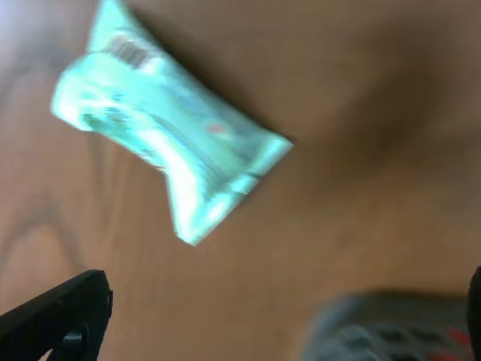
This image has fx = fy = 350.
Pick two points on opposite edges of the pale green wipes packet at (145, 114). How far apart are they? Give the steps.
True size ≈ 11.4 cm
Opposite edges: (79, 59), (242, 196)
Size in the image = √((242 − 79)² + (196 − 59)²) = 213 px
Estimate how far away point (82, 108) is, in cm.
16.7
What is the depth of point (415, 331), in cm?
27.5
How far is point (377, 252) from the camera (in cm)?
29.3
